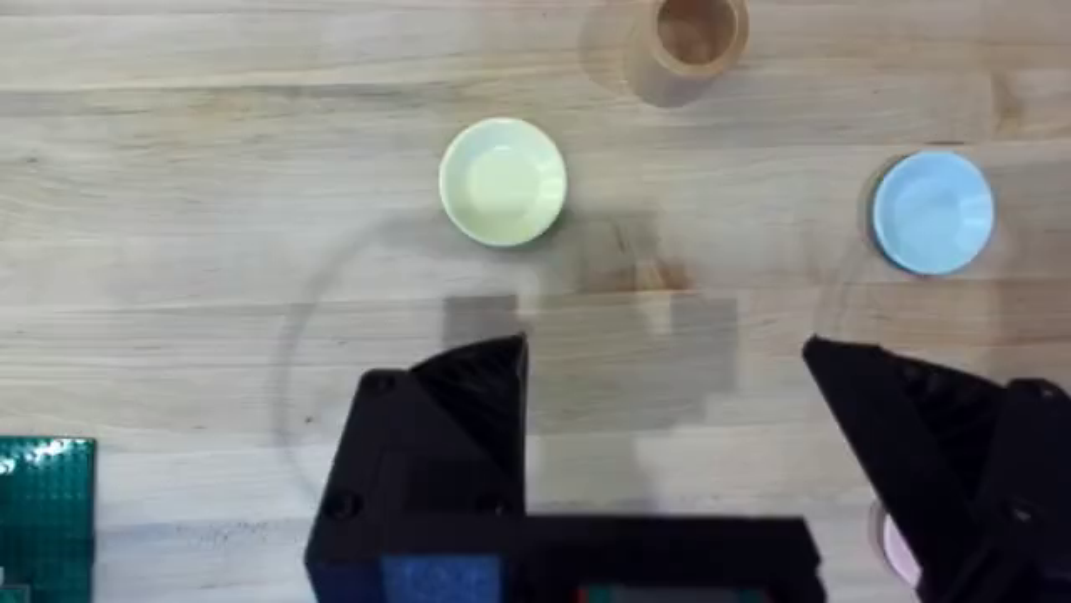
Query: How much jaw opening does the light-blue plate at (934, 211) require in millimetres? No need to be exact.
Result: 80 millimetres
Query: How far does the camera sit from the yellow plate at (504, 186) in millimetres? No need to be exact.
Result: 387 millimetres
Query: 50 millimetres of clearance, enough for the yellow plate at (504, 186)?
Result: no
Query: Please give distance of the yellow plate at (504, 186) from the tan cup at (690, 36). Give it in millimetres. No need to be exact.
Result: 148 millimetres
